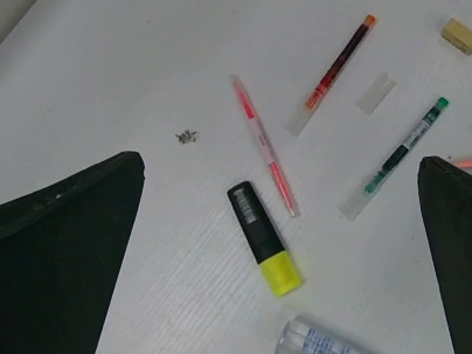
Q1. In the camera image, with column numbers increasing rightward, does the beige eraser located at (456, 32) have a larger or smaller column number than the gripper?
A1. Larger.

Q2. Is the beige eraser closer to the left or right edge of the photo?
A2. Right.

